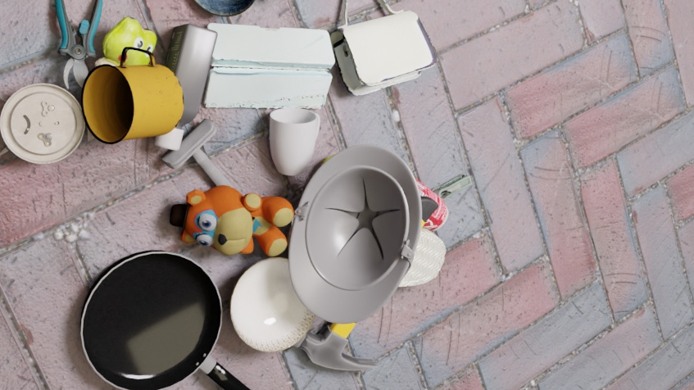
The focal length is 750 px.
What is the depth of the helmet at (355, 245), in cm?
113.3
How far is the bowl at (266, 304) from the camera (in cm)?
115.2
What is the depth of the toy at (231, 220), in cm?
109.6
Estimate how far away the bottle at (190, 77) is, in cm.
105.9
